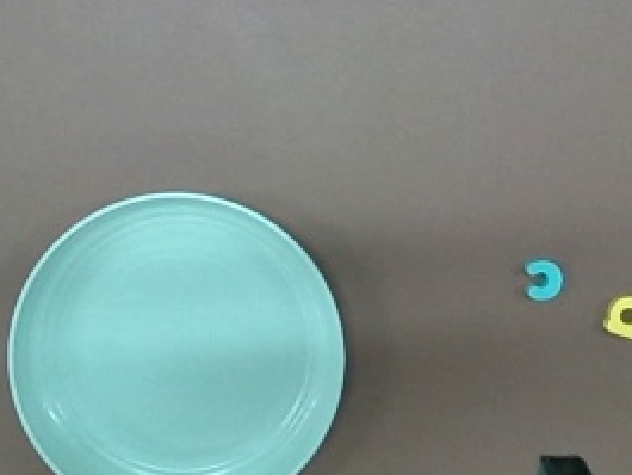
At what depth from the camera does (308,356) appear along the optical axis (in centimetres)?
57.4

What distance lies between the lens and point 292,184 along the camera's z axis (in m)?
0.567

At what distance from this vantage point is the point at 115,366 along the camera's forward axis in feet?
1.896

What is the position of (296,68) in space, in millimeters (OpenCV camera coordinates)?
(-12, -103, 556)

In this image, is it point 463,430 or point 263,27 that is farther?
point 463,430

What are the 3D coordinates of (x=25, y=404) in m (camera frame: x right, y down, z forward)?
(-0.171, 0.097, 0.560)

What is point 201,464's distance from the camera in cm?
58.4

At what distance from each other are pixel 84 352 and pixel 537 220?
0.289 meters

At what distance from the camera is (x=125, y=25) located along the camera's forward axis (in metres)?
0.550

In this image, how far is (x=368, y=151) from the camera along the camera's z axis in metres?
0.564

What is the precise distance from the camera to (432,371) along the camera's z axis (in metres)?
0.585

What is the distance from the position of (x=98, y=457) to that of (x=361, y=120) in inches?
10.18

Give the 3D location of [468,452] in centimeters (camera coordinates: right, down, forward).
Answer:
(9.5, 13.2, 59.2)

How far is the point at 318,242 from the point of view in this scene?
57.2 cm

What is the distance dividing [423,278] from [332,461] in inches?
5.01

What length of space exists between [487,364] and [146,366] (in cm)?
21.0

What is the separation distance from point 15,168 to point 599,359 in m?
0.379

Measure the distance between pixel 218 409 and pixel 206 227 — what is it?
0.367ft

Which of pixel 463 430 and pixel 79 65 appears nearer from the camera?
pixel 79 65

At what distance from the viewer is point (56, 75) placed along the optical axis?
55.4 cm
